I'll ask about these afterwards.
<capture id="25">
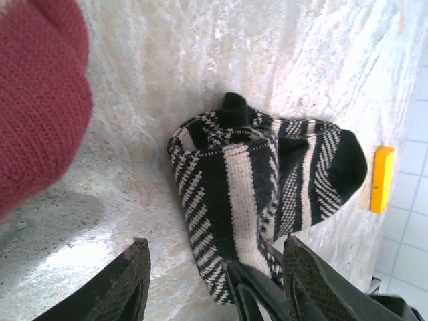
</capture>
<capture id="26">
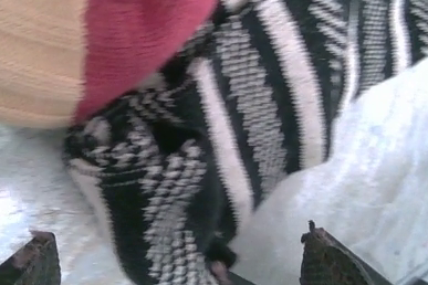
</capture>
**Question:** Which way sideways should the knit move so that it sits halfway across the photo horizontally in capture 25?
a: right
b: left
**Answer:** a

